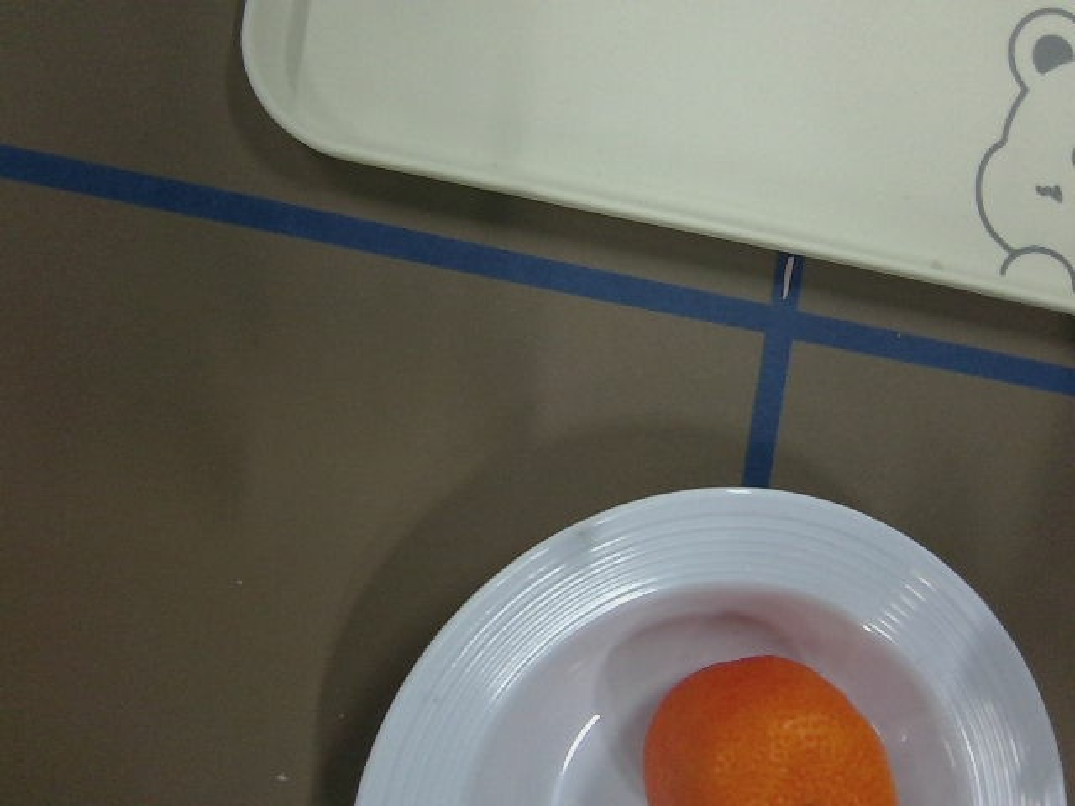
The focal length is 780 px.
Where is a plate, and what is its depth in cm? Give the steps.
Location: (506, 638)
Endpoints: (429, 647), (1015, 647)
Size in pixels = 1015 - 429 = 586 px
Actual size ≈ 17.7 cm
Distance from the camera = focal length * actual size / size in pixels = 780 * 17.7 / 586 = 23.6 cm
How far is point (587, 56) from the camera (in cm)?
25.6
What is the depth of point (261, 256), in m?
0.245
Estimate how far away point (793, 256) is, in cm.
26.7
